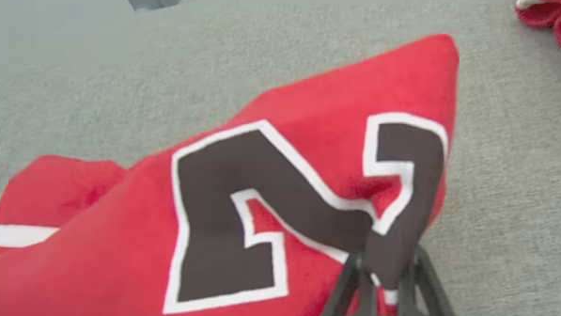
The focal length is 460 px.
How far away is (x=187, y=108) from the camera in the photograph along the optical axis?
0.27m

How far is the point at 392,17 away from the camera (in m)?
0.28

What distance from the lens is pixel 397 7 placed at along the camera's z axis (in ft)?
0.94

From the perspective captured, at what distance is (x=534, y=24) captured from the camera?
9.18 inches

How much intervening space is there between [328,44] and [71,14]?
57.5 centimetres

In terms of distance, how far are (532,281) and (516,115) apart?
8.3 centimetres

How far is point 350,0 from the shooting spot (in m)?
0.31

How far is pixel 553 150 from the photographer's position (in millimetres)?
179

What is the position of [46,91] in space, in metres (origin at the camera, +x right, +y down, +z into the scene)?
(-0.145, -0.040, 0.329)

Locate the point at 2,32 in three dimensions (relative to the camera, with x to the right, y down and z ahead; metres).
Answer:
(-0.395, -0.177, 0.770)

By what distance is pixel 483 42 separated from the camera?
240 millimetres

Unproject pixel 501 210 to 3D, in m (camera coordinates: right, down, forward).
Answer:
(0.085, 0.019, 0.167)

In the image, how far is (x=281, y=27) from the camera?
0.31 metres

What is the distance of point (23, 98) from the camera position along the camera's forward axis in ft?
1.08

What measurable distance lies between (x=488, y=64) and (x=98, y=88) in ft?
0.75
